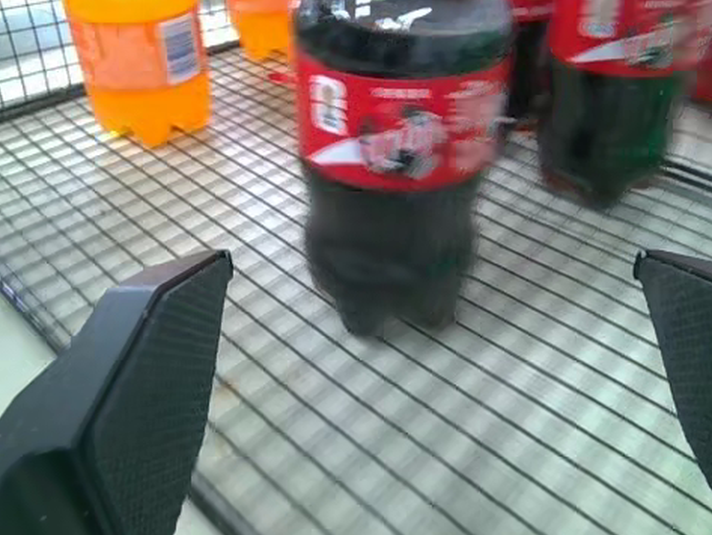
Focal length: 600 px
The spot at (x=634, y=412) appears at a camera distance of 19.5 cm.
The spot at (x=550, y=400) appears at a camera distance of 19.9 cm.
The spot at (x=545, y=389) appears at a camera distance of 20.3 cm.
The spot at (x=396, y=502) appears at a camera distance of 17.2 cm.
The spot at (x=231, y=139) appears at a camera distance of 33.7 cm.
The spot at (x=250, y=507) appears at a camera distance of 17.1 cm.
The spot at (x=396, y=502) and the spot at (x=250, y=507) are 4.1 cm apart.
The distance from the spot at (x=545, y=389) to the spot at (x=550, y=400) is 0.4 cm.
